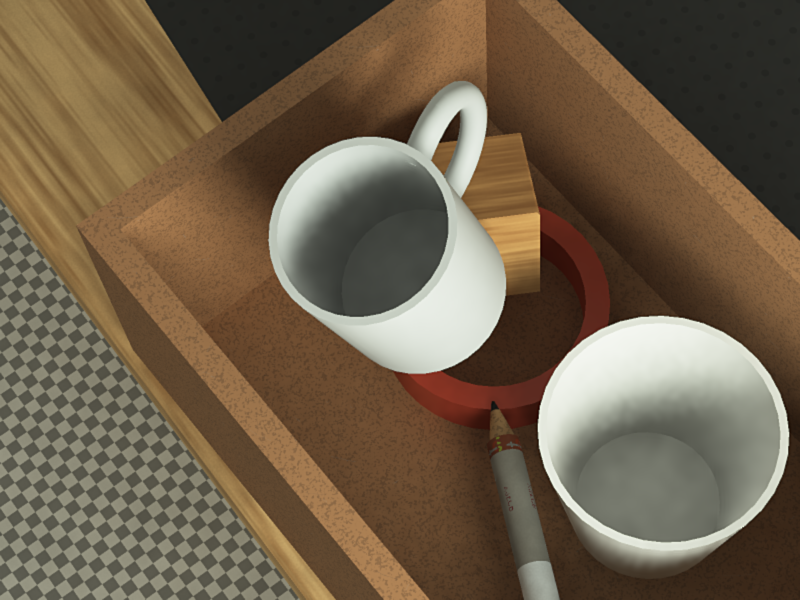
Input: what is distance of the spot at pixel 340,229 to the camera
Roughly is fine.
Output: 724 mm
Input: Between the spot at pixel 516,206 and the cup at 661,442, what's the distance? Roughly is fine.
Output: 120 mm
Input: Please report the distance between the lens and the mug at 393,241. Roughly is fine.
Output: 743 mm
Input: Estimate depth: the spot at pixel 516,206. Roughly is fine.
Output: 750 mm
